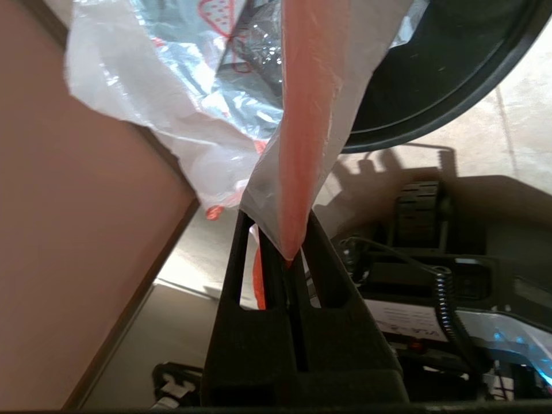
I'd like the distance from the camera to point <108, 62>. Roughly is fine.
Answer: 17 inches
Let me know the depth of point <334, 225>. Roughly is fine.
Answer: 33 inches
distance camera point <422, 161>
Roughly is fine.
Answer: 24 inches
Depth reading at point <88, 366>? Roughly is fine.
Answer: 25 inches
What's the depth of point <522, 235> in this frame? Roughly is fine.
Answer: 24 inches
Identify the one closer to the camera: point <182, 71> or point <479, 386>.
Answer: Point <182, 71>
